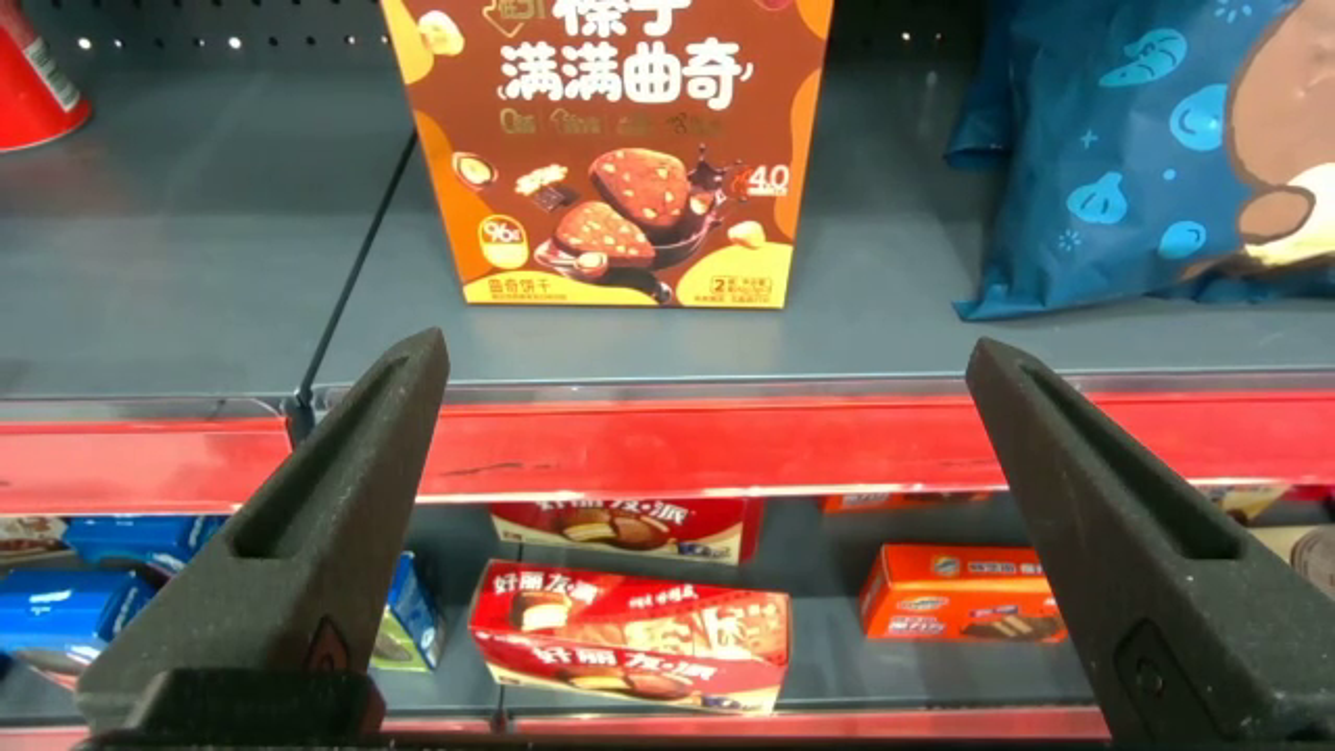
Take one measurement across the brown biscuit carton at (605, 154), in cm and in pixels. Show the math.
True size ≈ 13.3 cm
Edges: (424, 154), (808, 154)
Size in pixels = 808 - 424 = 384 px
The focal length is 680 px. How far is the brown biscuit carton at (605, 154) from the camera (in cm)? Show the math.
Distance from the camera = focal length × true size / size in pixels = 680 × 13.3 / 384 = 23.6 cm
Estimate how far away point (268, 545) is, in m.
0.078
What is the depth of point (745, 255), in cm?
26.4
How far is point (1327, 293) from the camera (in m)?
0.280
